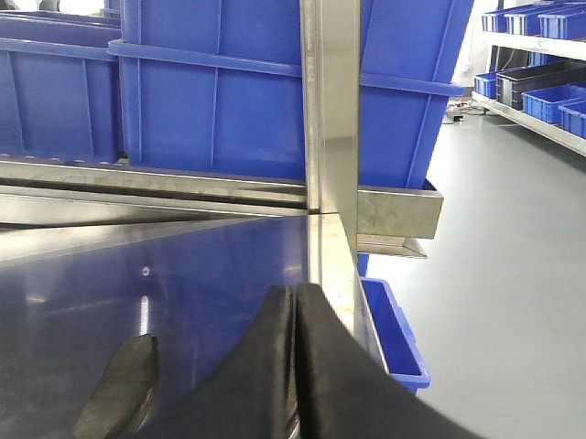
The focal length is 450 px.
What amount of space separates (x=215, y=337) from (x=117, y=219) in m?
0.284

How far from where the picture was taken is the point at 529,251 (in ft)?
6.739

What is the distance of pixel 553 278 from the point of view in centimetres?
185.7

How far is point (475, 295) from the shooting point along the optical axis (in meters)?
1.769

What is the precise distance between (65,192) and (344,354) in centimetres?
59.5

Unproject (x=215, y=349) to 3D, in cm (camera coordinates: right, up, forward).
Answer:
(-6.1, -11.5, 35.9)

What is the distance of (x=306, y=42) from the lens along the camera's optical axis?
511 millimetres

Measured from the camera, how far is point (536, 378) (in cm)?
137.7

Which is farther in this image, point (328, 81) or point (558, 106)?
point (558, 106)

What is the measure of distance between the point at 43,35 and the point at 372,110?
69.8cm

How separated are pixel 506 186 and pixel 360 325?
8.761ft

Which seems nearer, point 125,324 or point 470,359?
point 125,324

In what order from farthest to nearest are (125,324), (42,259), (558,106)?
(558,106) > (42,259) > (125,324)

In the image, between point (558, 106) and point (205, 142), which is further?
point (558, 106)

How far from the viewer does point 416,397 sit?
0.073 meters

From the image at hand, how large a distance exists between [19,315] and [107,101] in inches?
13.66

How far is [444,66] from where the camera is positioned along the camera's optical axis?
0.619 meters

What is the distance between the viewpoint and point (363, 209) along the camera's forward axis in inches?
25.32

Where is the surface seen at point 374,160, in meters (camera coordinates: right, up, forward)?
(0.120, 0.065, 0.666)

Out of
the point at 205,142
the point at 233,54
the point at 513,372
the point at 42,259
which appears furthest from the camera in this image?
the point at 513,372

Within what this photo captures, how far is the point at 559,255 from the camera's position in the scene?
202.0 centimetres

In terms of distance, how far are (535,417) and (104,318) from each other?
50.43 inches

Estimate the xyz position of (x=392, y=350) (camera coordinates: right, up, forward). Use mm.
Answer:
(224, -332, 1029)
